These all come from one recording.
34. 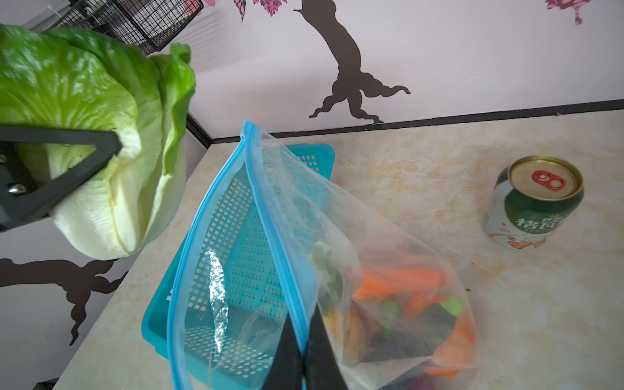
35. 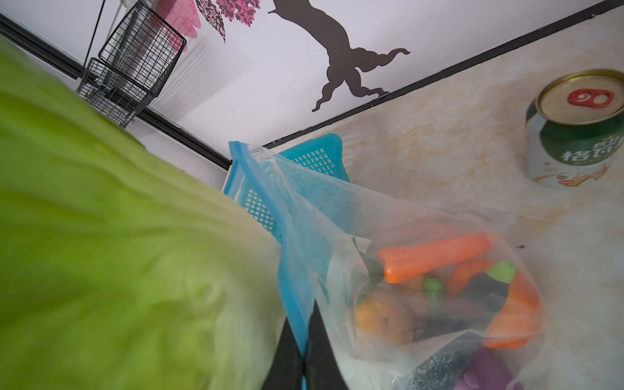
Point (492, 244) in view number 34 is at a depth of 30.2 centimetres.
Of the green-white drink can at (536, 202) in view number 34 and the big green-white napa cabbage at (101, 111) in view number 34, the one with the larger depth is the green-white drink can.
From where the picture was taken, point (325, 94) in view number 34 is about 54.3 centimetres away.
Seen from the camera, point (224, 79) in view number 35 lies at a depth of 56.4 centimetres.
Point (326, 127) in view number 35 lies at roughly 57.0 centimetres from the camera.
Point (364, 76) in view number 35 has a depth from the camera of 49.0 centimetres.
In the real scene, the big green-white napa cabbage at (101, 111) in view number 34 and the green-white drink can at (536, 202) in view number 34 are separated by 37.3 centimetres, point to point.
